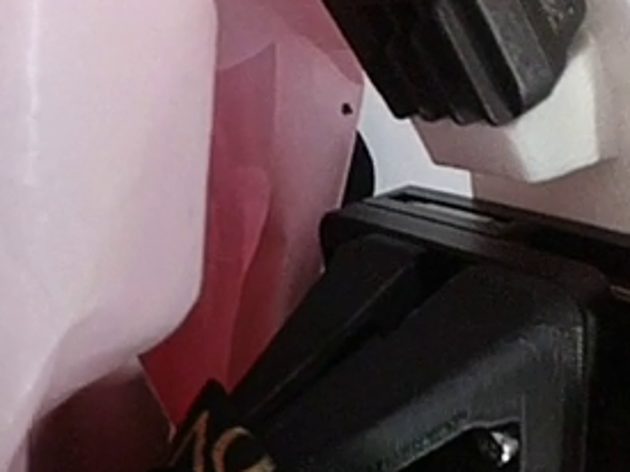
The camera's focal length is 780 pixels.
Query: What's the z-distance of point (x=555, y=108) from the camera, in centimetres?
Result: ~11.3 cm.
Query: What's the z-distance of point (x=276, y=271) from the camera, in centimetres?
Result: ~15.2 cm.
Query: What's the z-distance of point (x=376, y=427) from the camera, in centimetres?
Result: ~10.3 cm.
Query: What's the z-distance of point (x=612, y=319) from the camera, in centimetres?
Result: ~11.4 cm.
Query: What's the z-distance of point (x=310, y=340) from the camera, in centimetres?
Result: ~12.5 cm.
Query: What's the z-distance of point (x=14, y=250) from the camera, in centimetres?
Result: ~6.9 cm.
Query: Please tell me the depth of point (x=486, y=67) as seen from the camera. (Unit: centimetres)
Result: ~10.5 cm.
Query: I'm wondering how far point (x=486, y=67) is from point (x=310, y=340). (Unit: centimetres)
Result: ~5.1 cm.
